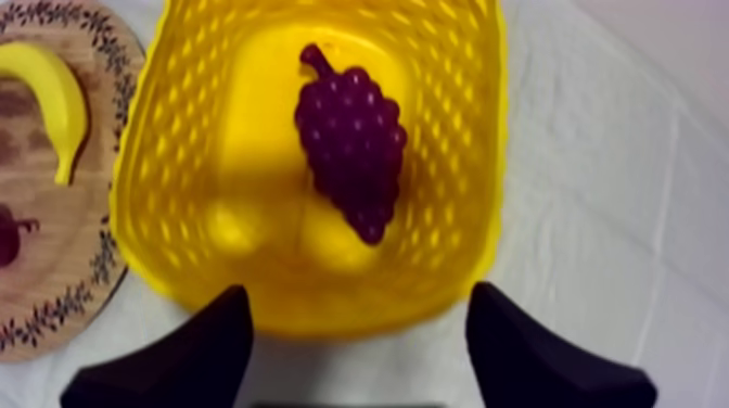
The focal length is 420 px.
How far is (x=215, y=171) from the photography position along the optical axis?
0.263 metres

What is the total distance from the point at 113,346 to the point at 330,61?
0.256 metres

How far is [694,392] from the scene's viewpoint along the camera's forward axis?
33.7 cm

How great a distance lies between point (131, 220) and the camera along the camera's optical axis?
6.56 inches

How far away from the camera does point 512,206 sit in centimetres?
31.3

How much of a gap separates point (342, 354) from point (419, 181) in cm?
12.6

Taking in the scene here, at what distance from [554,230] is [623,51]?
0.730 ft

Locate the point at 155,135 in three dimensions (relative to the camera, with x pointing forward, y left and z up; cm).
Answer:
(19.1, 11.2, 3.6)

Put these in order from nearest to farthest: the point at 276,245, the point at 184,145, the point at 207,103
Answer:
the point at 184,145, the point at 207,103, the point at 276,245

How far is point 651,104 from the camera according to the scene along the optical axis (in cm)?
36.6

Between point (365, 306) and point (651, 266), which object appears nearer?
point (365, 306)

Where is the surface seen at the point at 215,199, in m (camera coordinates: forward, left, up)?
(0.262, 0.105, 0.004)

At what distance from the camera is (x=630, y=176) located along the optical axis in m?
0.345

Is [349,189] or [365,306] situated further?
[349,189]

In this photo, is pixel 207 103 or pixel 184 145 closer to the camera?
pixel 184 145

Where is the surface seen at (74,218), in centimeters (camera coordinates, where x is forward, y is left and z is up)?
(24.0, 21.0, -0.9)

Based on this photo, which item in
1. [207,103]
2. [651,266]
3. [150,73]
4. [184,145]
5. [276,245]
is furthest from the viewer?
[651,266]

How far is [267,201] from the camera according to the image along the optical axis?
272mm

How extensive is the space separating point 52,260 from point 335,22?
0.269 metres

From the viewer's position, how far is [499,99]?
203 mm

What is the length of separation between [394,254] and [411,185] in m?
0.048

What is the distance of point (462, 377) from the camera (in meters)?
0.286

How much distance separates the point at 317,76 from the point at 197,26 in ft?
0.326
